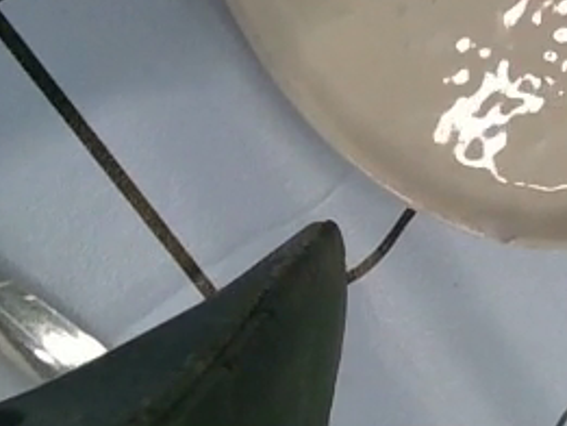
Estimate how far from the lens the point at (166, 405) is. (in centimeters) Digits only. 8.5
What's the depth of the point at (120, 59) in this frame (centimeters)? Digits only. 17.8
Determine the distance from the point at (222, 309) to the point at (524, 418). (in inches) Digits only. 6.2
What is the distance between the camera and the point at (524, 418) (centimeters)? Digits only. 24.5
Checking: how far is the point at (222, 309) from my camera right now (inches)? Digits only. 4.4
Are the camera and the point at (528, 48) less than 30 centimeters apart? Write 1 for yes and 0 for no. 1
